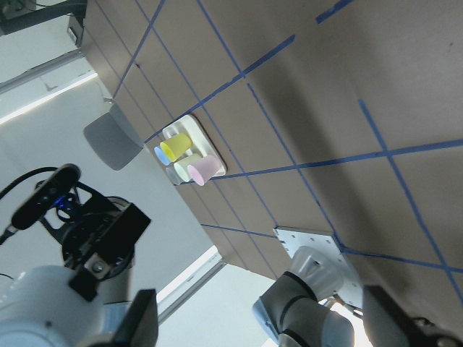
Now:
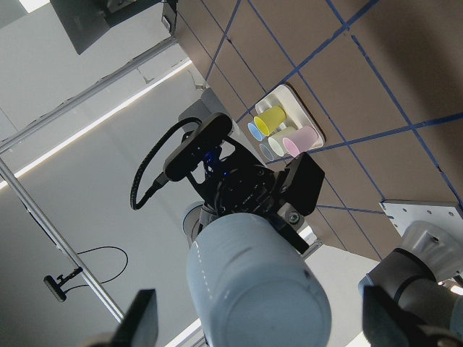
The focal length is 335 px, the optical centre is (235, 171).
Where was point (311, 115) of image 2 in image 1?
[214, 146]
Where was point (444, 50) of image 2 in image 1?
[318, 108]
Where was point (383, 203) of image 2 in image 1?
[276, 229]
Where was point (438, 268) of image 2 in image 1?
[318, 288]
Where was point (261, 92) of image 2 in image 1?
[169, 118]
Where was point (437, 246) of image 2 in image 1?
[318, 269]
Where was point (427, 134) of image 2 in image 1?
[308, 174]
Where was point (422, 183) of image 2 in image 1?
[306, 214]
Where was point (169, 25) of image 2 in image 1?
[75, 38]
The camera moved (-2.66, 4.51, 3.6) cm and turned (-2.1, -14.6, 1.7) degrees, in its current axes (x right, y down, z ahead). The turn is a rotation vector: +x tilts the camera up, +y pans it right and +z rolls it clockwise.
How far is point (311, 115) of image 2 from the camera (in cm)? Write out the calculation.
Same point in image 1: (214, 146)
Lens distortion: small
Without the rotation = (214, 146) rotated by (2.1, 14.6, -1.7) degrees = (299, 132)
Parallax in y = 132 - 115 = 17 px
Pixels from centre = 132 - 171 = -39 px
Depth = (focal length * move down - pixels from centre * move ahead) / parallax = (335 * 4.51 - (-39) * 3.6) / 17 = (1510.85 - (-140.4)) / 17 = 1651.25 / 17 = 97.1 cm
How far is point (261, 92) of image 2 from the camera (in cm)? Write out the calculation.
Same point in image 1: (169, 118)
Lens distortion: small
Without the rotation = (169, 118) rotated by (2.1, 14.6, -1.7) degrees = (253, 107)
Parallax in y = 107 - 92 = 15 px
Pixels from centre = 107 - 171 = -64 px
Depth = (focal length * move down - pixels from centre * move ahead) / parallax = (335 * 4.51 - (-64) * 3.6) / 15 = (1510.85 - (-230.4)) / 15 = 1741.25 / 15 = 116.1 cm
